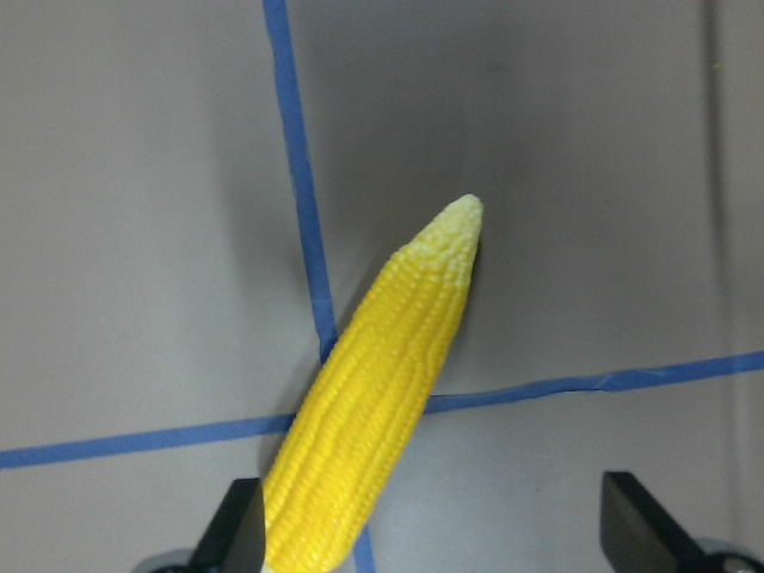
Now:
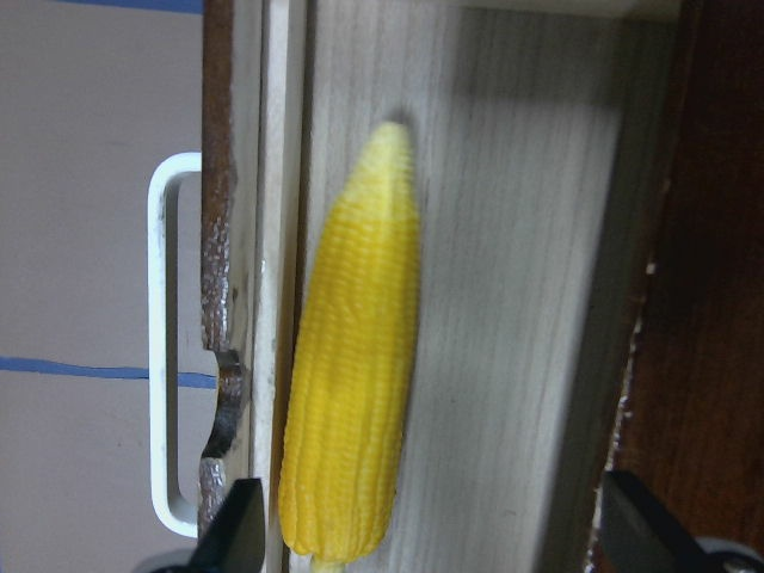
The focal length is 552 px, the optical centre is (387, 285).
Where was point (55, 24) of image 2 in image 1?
out of view
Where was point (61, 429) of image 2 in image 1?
[467, 492]
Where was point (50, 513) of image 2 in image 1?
out of view
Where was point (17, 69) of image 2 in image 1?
out of view
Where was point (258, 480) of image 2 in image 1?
on the gripper
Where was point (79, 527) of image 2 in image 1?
out of view
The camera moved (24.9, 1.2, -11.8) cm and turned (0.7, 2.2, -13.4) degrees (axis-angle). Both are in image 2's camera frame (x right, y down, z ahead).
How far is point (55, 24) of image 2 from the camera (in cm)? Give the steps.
Same point in image 1: out of view, so can't triangulate
Estimated depth ≈ 35.8 cm
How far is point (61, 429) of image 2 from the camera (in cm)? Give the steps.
Same point in image 1: (467, 492)
Lens distortion: small
Without the rotation = (467, 492) rotated by (-0.7, -2.2, 13.4) degrees = (395, 510)
Parallax in x = 395 - 61 = 334 px
Pixels from centre = 395 - 387 = 8 px
Depth = (focal length × move right - pixels from centre × move ahead) / parallax = (552 × 24.9 - 8 × (-11.8)) / 334 = (13744.8 - (-94.4)) / 334 = 13839.2 / 334 = 41.4 cm
